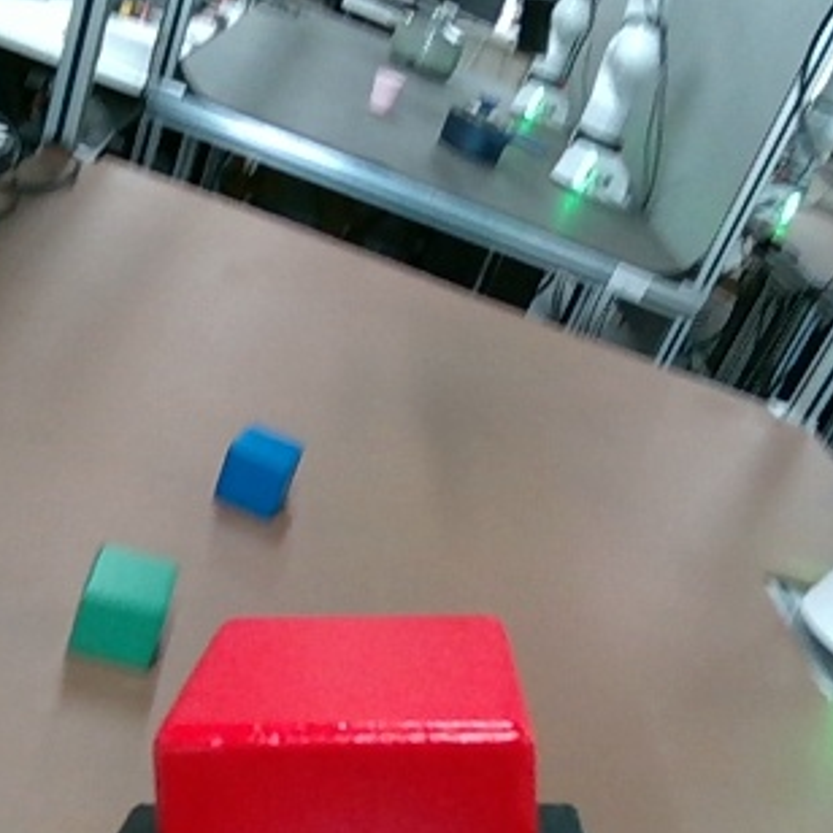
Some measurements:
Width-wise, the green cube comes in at 5.0 centimeters.
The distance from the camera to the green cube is 62.6 centimeters.
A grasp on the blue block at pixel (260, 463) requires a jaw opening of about 5.5 centimeters.
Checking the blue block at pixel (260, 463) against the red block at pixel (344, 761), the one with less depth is the red block.
